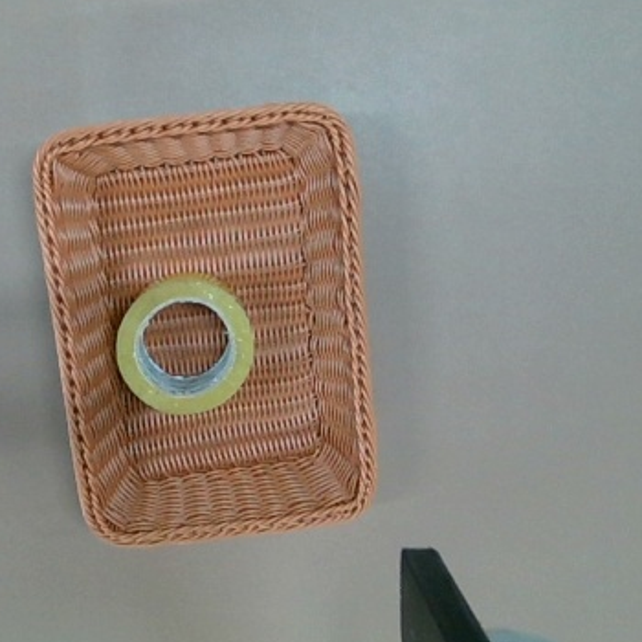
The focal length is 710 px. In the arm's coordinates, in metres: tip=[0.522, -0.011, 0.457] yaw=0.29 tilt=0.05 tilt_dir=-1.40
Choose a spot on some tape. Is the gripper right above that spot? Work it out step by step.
Tape: at (180, 395)
Spot straight below the gripper: (223, 296)
Error right in the picture ~ -0.036 m
Error up in the picture ~ -0.082 m
Picture right, in the arm's axes = (cos(yaw), sin(yaw)) = (cos(0.29), sin(0.29)) = (0.958, 0.286)
Picture up, in the arm's axes = (-sin(yaw), cos(yaw)) = (-0.286, 0.958)
Move = error right * picture right + error up * picture up = -0.036 * (0.958, 0.286) + (-0.082) * (-0.286, 0.958) = (-0.011, -0.089) m
New position = tip + move = (0.522, -0.011) + (-0.011, -0.089) = (0.511, -0.100) m
Length of the move = sqrt((-0.011)**2 + (-0.089)**2) = 0.090 m
Lined up (within 0.02 m)? 0.090 >= 0.02, so no
